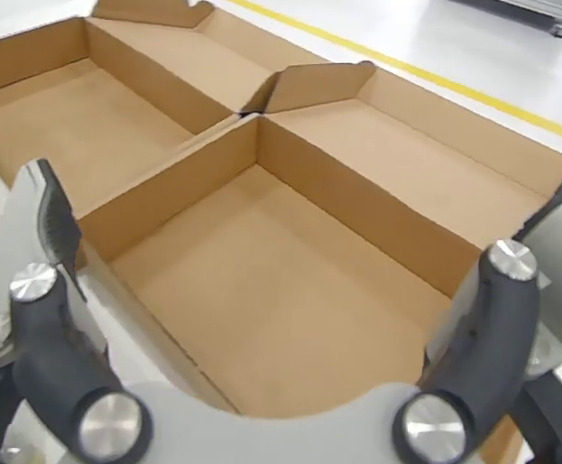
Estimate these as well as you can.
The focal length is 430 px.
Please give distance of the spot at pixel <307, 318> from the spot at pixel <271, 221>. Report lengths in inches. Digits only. 4.1
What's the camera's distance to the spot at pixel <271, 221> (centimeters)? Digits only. 44.3
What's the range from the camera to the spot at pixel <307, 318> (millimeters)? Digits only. 384
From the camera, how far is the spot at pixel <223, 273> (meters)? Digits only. 0.401
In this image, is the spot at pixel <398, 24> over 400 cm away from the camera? nope
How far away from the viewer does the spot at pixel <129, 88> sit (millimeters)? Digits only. 559
